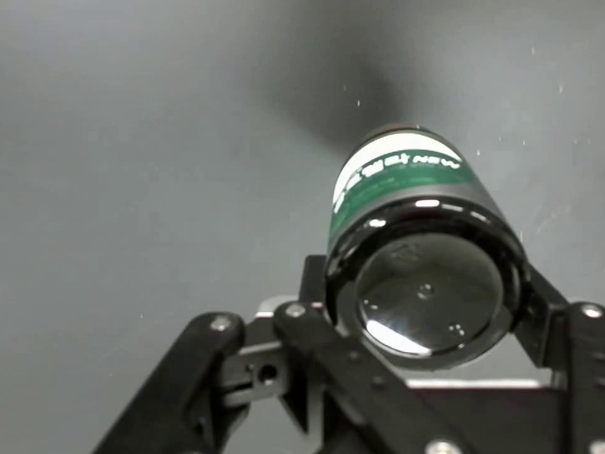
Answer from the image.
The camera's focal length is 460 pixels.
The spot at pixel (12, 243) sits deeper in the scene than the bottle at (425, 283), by 23.7 cm.
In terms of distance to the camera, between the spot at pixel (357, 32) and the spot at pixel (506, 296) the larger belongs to the spot at pixel (357, 32).
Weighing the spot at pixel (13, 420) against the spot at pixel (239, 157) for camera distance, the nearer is the spot at pixel (239, 157).
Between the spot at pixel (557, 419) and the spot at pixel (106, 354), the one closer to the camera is the spot at pixel (557, 419).
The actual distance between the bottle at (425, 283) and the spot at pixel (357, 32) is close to 20.3 cm.
